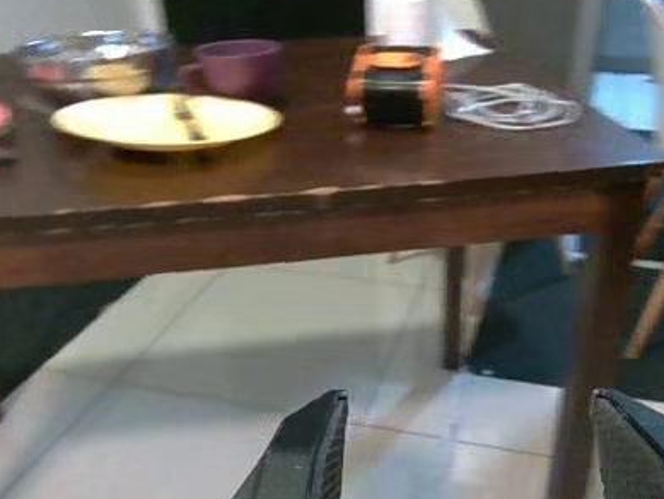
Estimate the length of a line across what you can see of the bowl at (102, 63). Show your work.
True span ≈ 15.8 cm
Edges: (23, 71), (170, 57)
Apparent span = √((170 - 23)² + (71 - 57)²) = 148 px
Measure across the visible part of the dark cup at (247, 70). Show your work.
True span ≈ 9.1 cm
Edges: (202, 70), (282, 70)
Apparent span = 282 - 202 = 80 px
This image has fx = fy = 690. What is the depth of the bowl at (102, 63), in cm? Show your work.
Distance from the camera = focal length × true span / apparent span = 690 × 15.8 / 148 = 73.7 cm
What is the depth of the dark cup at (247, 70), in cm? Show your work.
Distance from the camera = focal length × true span / apparent span = 690 × 9.1 / 80 = 78.5 cm
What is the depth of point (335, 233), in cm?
60.6
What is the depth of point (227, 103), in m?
0.76
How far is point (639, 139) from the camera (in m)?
0.69
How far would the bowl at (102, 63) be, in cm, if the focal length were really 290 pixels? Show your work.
Distance from the camera = focal length × true span / apparent span = 290 × 15.8 / 148 = 31.0 cm
